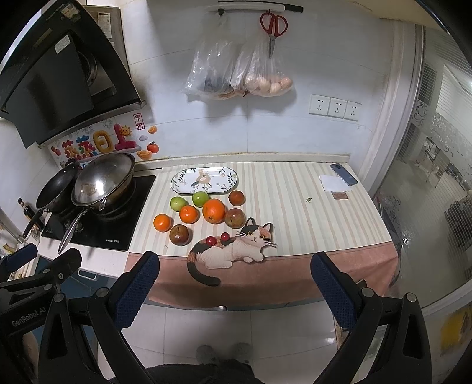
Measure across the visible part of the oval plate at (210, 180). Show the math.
True size ≈ 28.4 cm
Edges: (170, 182), (237, 179)
Apparent size = √((237 − 170)² + (182 − 179)²) = 67 px
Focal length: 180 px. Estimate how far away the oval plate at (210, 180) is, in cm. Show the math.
Depth = focal length × true size / apparent size = 180 × 28.4 / 67 = 76.3 cm
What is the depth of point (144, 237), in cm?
58.7
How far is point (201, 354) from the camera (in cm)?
82.2
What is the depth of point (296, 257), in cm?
51.5
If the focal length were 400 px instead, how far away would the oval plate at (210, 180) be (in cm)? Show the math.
Depth = focal length × true size / apparent size = 400 × 28.4 / 67 = 169.6 cm
